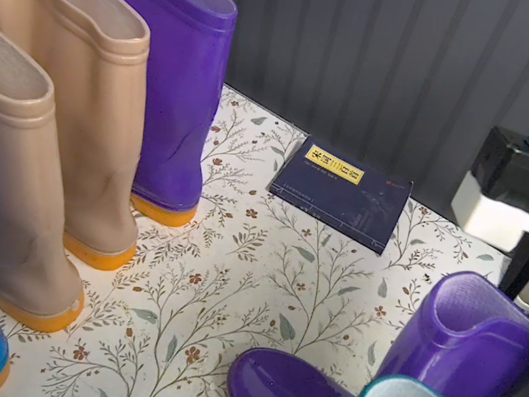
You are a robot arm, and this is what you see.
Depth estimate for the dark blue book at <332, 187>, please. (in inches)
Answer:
Its depth is about 26.4 inches.
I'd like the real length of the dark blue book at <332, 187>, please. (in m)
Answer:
around 0.184 metres
